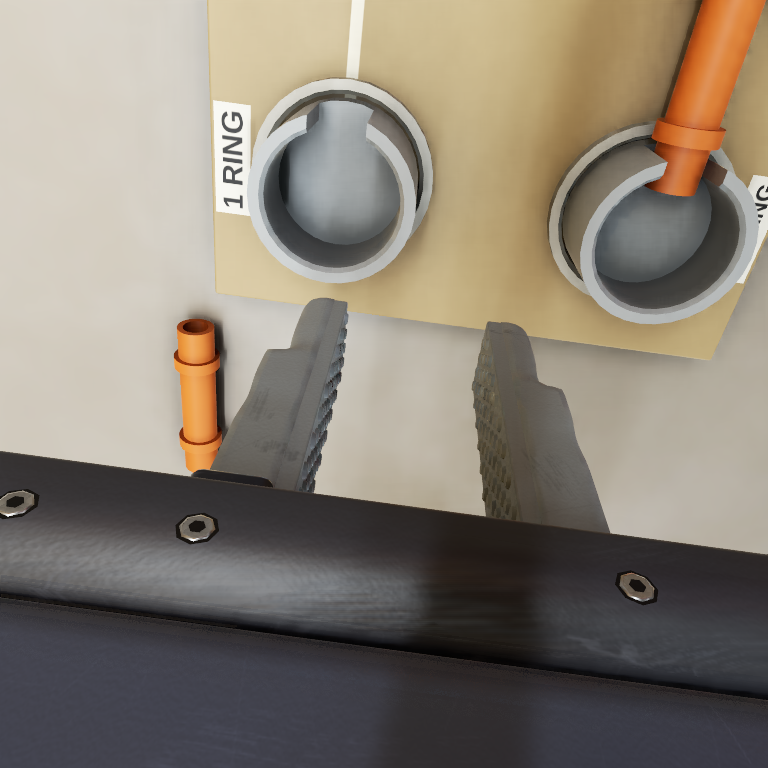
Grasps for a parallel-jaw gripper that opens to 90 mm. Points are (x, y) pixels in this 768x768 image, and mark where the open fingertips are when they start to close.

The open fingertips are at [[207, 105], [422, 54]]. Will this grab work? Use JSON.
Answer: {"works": false, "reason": "slips"}

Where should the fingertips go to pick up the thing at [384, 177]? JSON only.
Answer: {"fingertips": [[242, 114], [442, 227]]}

